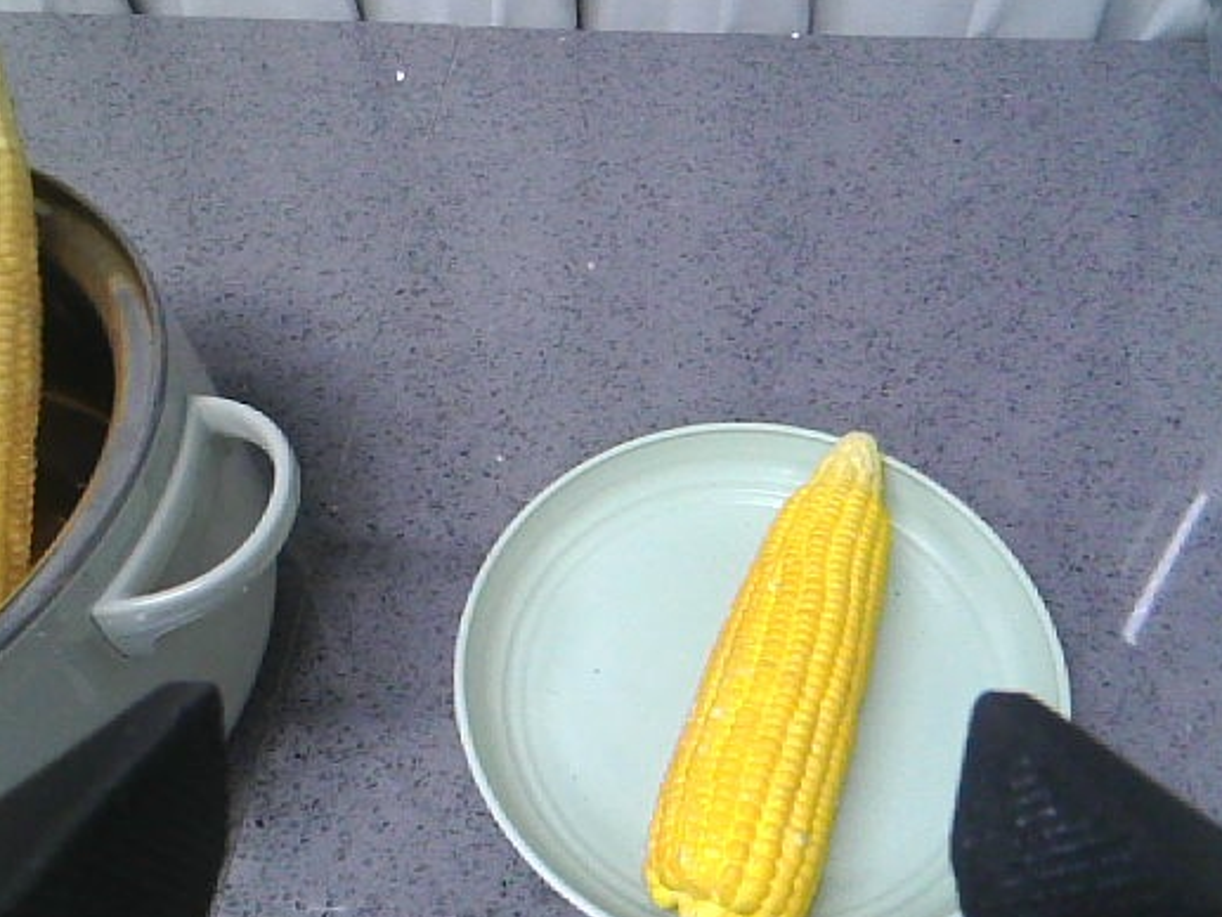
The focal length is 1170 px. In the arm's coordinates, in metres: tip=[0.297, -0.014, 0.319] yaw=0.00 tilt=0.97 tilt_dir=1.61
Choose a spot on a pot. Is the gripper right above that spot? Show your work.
Pot: pixel (169, 480)
Going straight down, the gripper lands: below the picture
Offset right in the picture: about -0.122 m
Offset up in the picture: about 0.130 m
Picture right, in the arm's axes = (cos(yaw), sin(yaw)) = (cos(0.00), sin(0.00)) = (1.000, 0.000)
Picture up, in the arm's axes = (-sin(yaw), cos(yaw)) = (0.000, 1.000)
Move = offset right * picture right + offset up * picture up = -0.122 * (1.000, 0.000) + 0.130 * (0.000, 1.000) = (-0.122, 0.130) m
Target = tip + move = (0.297, -0.014) + (-0.122, 0.130) = (0.175, 0.116) m
Distance to move = sqrt((-0.122)^2 + 0.130^2) = 0.178 m
Lined up (within 0.02 m)? 0.178 >= 0.02, so no
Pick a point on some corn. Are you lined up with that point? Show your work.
Corn: pixel (741, 826)
Going straight down, the gripper lands: below the picture
Offset right in the picture: about 0.027 m
Offset up in the picture: about 0.062 m
Picture right, in the arm's axes = (cos(yaw), sin(yaw)) = (cos(0.00), sin(0.00)) = (1.000, 0.000)
Picture up, in the arm's axes = (-sin(yaw), cos(yaw)) = (0.000, 1.000)
Move = offset right * picture right + offset up * picture up = 0.027 * (1.000, 0.000) + 0.062 * (0.000, 1.000) = (0.027, 0.062) m
Target = tip + move = (0.297, -0.014) + (0.027, 0.062) = (0.324, 0.048) m
Distance to move = sqrt(0.027^2 + 0.062^2) = 0.068 m
Lined up (within 0.02 m)? 0.068 >= 0.02, so no
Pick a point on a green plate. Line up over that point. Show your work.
Green plate: pixel (599, 599)
Going straight down, the gripper lands: below the picture
Offset right in the picture: about -0.015 m
Offset up in the picture: about 0.157 m
Picture right, in the arm's axes = (cos(yaw), sin(yaw)) = (cos(0.00), sin(0.00)) = (1.000, 0.000)
Picture up, in the arm's axes = (-sin(yaw), cos(yaw)) = (0.000, 1.000)
Move = offset right * picture right + offset up * picture up = -0.015 * (1.000, 0.000) + 0.157 * (0.000, 1.000) = (-0.015, 0.157) m
Target = tip + move = (0.297, -0.014) + (-0.015, 0.157) = (0.282, 0.143) m
Distance to move = sqrt((-0.015)^2 + 0.157^2) = 0.158 m
Already lined up (within 0.02 m)? 0.158 >= 0.02, so no
